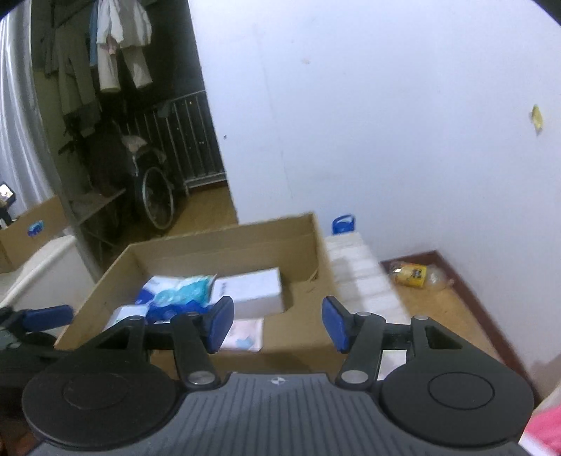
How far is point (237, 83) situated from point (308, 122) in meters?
0.23

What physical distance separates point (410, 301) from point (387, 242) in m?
0.23

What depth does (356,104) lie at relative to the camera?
636mm

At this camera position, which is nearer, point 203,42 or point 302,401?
point 302,401

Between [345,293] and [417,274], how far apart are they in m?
0.65

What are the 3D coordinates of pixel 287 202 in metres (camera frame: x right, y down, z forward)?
(0.030, -0.109, 0.793)

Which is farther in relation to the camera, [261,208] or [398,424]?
[261,208]

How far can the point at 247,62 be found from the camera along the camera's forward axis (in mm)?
584

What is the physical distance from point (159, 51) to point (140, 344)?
312.3 cm

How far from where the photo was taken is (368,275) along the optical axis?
372 mm

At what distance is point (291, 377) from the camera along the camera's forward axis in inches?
2.23

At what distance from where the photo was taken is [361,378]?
0.180 ft

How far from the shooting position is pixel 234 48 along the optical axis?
561mm

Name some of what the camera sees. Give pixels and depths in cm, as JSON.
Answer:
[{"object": "yellow-labelled bottle", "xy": [412, 275], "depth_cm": 84.9}, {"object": "wooden floor", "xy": [438, 305], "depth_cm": 76.1}, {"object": "blue bottle cap", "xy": [344, 223], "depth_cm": 75.8}]

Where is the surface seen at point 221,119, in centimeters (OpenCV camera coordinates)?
(-16.1, -33.9, 67.2)

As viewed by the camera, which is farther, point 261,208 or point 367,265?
point 261,208

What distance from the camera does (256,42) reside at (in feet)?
1.81

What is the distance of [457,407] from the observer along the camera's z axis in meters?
0.04
